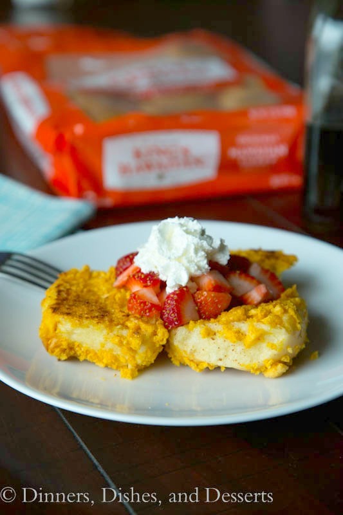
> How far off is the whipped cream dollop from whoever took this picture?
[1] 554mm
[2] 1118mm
1
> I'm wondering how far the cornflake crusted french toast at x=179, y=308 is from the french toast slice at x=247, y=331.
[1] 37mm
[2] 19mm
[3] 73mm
1
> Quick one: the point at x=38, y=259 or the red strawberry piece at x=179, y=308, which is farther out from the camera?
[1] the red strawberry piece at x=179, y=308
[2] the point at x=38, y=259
2
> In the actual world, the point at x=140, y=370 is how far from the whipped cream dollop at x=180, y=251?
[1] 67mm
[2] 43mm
1
